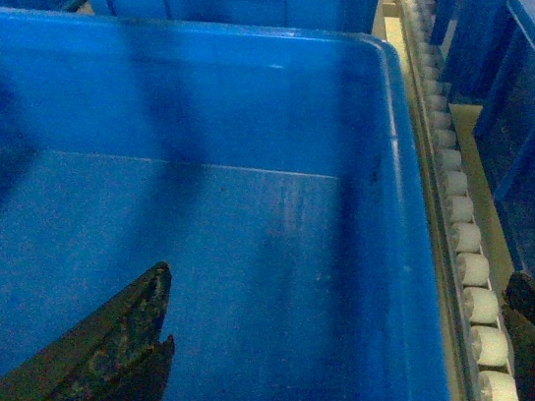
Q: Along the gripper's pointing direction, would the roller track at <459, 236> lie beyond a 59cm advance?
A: no
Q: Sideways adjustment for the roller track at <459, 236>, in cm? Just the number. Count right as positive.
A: +15.4
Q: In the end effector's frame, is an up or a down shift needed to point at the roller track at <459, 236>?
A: down
